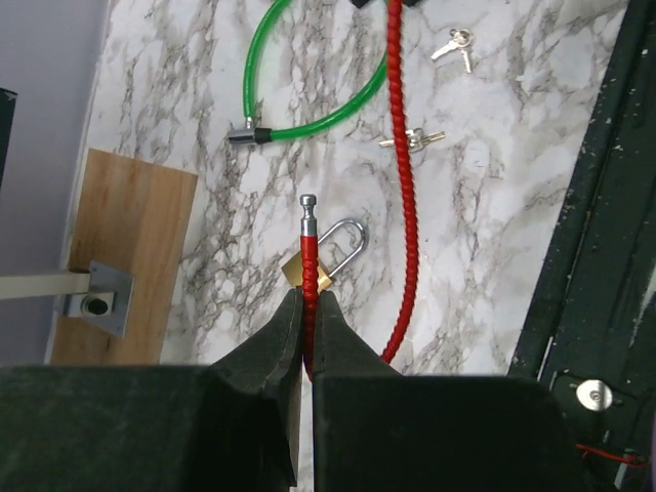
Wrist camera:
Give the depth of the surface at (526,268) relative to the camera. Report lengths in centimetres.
Roughly 40.8 cm from the viewpoint.
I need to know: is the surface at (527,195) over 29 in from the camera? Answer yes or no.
no
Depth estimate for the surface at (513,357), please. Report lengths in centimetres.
It's roughly 41.4 cm from the lens.
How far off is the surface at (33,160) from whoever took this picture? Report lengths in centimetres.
It's roughly 61.6 cm from the lens.
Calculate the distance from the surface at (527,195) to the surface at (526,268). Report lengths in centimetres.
I get 7.4 cm.
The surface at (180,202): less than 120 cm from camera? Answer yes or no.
yes
